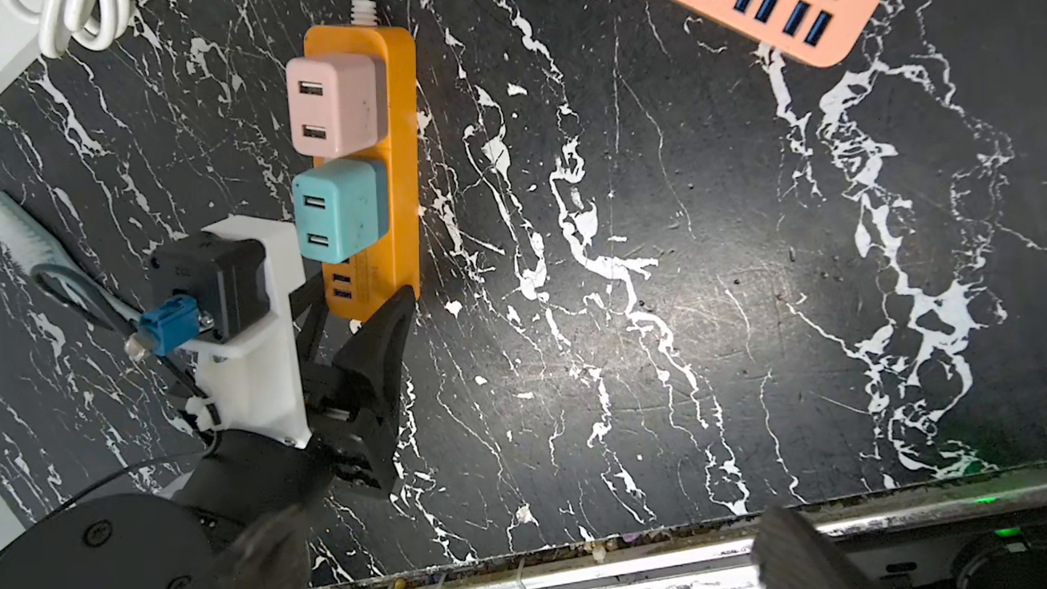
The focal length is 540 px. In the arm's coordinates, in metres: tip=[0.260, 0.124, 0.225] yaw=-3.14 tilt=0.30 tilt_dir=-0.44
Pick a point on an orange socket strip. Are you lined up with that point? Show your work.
Orange socket strip: pixel (386, 268)
Spot straight below the gripper: (644, 199)
Offset right in the picture ≈ -0.138 m
Offset up in the picture ≈ -0.040 m
Picture right, in the arm's axes = (cos(yaw), sin(yaw)) = (cos(-3.14), sin(-3.14)) = (-1.000, -0.002)
Picture up, in the arm's axes = (-sin(yaw), cos(yaw)) = (0.002, -1.000)
Move = offset right × picture right + offset up × picture up = -0.138 × (-1.000, -0.002) + (-0.040) × (0.002, -1.000) = (0.138, 0.040) m
New position = tip + move = (0.260, 0.124) + (0.138, 0.040) = (0.398, 0.164) m
Length of the move = √(0.138² + 0.040²) = 0.144 m
Lined up (within 0.02 m)? 0.144 ≥ 0.02, so no
